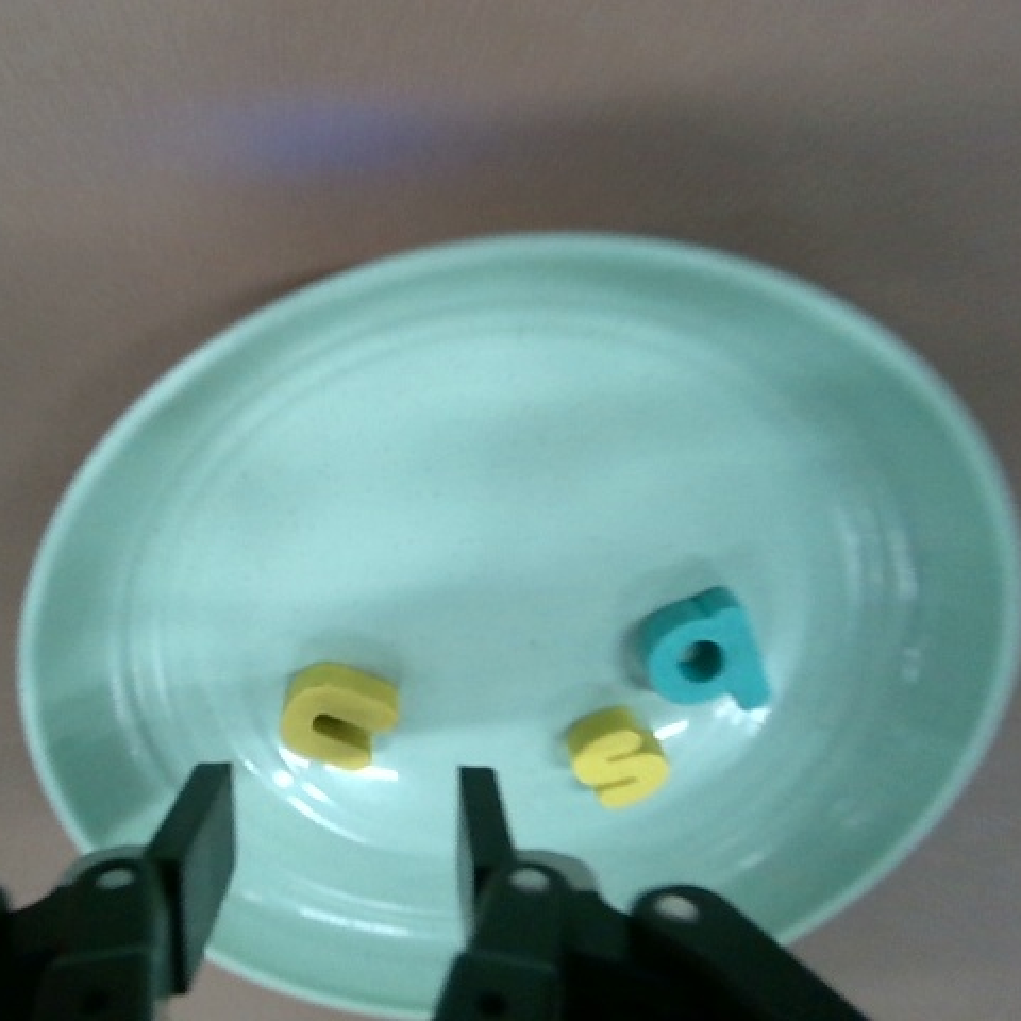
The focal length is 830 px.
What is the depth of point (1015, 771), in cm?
21.1
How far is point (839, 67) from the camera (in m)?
0.134
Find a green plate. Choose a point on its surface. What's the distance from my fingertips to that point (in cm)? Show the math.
Where the fingertips would meet: at (348, 813), depth ≈ 16.4 cm
Green plate: at (252, 490), depth ≈ 16.5 cm
Forward = object depth − fingertip depth = 16.5 − 16.4 = 0.1 cm
Right of the fingertips ≈ -1.9 cm
Down from the fingertips ≈ -6.4 cm
Distance = √(forward² + right² + down²) = √(0.1² + (-1.9)² + (-6.4)²) = 6.7 cm
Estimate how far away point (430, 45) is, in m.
0.132
